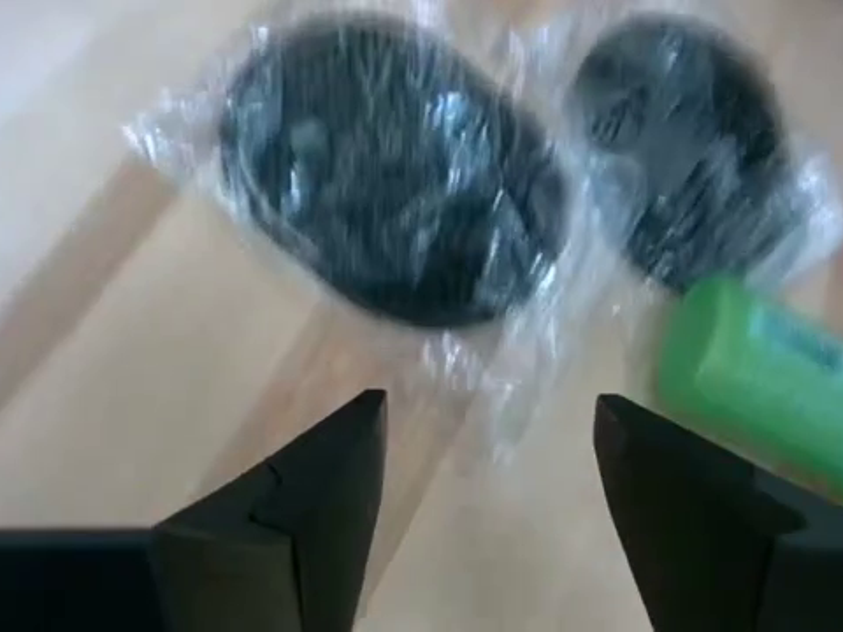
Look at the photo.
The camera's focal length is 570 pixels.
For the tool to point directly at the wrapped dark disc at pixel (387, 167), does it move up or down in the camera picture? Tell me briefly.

Up in the wrist-cam view.

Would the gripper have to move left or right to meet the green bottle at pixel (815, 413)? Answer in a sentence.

I'd say right.

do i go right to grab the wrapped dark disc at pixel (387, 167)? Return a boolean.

false

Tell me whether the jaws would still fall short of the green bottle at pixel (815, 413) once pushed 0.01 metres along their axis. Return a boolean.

true

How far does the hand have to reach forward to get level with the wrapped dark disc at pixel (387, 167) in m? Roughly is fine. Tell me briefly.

0.05 metres.

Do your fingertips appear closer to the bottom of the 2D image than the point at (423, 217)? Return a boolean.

True.

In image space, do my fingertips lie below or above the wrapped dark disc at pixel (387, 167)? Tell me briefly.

In the camera image, the fingertips are below the wrapped dark disc at pixel (387, 167).

